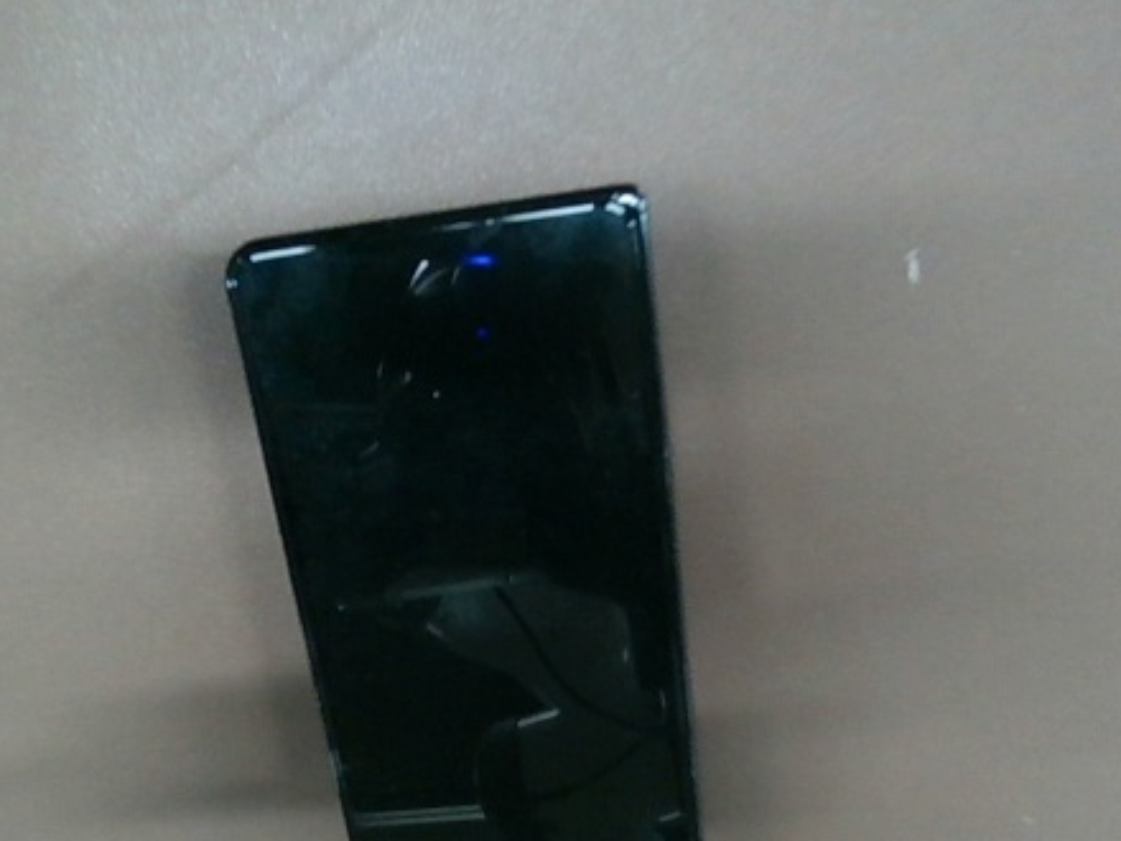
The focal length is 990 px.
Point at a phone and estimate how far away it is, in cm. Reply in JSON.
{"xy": [464, 577], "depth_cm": 17.9}
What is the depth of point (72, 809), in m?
0.207
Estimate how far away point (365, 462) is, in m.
0.172
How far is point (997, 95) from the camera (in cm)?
16.5
